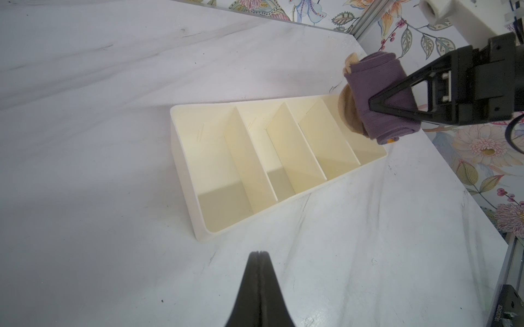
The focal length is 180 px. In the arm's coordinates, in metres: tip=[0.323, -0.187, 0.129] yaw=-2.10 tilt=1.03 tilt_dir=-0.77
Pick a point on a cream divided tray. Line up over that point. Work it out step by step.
Cream divided tray: at (248, 134)
Spot straight below the gripper: (214, 269)
Gap right in the image ≈ 0.010 m
Gap up in the image ≈ 0.117 m
Image right, in the arm's axes = (cos(yaw), sin(yaw)) = (cos(-2.10), sin(-2.10)) = (-0.505, -0.863)
Image up, in the arm's axes = (-sin(yaw), cos(yaw)) = (0.863, -0.505)
Move = gap right · image right + gap up · image up = 0.010 · (-0.505, -0.863) + 0.117 · (0.863, -0.505) = (0.096, -0.068) m
Goal = tip + move = (0.323, -0.187) + (0.096, -0.068) = (0.419, -0.255) m
Distance to move = √(0.096² + (-0.068)²) = 0.118 m
Lined up already (within 0.02 m)? 0.118 ≥ 0.02, so no
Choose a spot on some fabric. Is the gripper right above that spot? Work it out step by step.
Fabric: at (377, 72)
Spot straight below the gripper: (214, 269)
Gap right in the image ≈ 0.149 m
Gap up in the image ≈ 0.194 m
Image right, in the arm's axes = (cos(yaw), sin(yaw)) = (cos(-2.10), sin(-2.10)) = (-0.505, -0.863)
Image up, in the arm's axes = (-sin(yaw), cos(yaw)) = (0.863, -0.505)
Move = gap right · image right + gap up · image up = 0.149 · (-0.505, -0.863) + 0.194 · (0.863, -0.505) = (0.092, -0.227) m
Goal = tip + move = (0.323, -0.187) + (0.092, -0.227) = (0.415, -0.414) m
Distance to move = √(0.092² + (-0.227)²) = 0.245 m
Lined up (within 0.02 m)? 0.245 ≥ 0.02, so no
